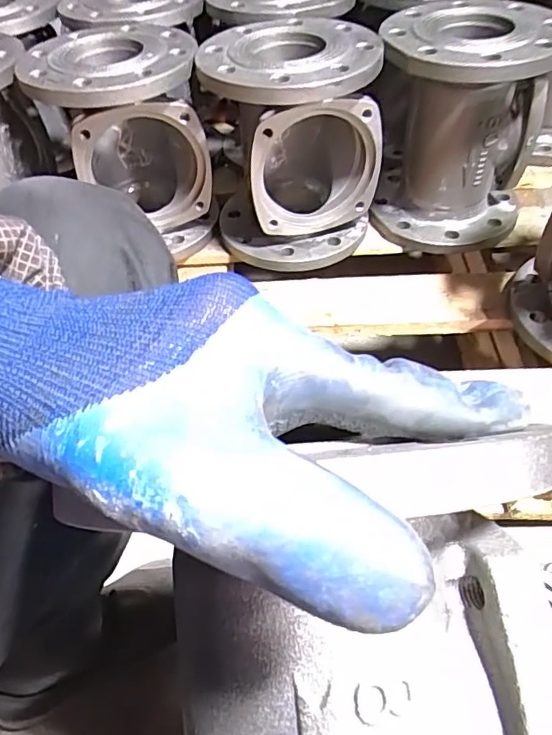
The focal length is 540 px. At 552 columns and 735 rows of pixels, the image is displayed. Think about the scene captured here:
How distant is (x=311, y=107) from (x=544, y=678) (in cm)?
52.0

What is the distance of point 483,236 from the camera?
662 millimetres

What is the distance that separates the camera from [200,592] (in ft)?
0.612

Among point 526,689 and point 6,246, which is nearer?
point 6,246

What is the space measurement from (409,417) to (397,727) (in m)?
0.097

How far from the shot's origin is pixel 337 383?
0.505 ft

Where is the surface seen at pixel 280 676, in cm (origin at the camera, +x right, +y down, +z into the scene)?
(0.1, 9.7, 16.9)

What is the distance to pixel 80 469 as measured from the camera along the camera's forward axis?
0.398ft

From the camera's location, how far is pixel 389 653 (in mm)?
171

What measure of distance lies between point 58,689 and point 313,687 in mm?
418

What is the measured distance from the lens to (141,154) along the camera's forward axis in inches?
28.52

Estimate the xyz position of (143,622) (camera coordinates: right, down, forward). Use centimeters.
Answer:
(-13.0, 24.9, 52.5)

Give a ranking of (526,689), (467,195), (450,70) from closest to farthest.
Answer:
(526,689) < (450,70) < (467,195)

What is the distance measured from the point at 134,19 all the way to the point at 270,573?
0.739 m

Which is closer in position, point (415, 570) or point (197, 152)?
point (415, 570)

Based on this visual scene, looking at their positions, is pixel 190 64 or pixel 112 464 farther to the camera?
pixel 190 64

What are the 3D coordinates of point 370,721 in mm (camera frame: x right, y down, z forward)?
(29, 109, 167)

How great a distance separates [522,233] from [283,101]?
14.22 inches

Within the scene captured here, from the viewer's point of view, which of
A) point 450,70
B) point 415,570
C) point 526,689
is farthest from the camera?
point 450,70

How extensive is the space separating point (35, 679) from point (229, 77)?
580mm

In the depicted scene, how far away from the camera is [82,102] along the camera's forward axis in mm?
541

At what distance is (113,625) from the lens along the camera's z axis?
51.0 centimetres

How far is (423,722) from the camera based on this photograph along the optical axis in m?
0.171
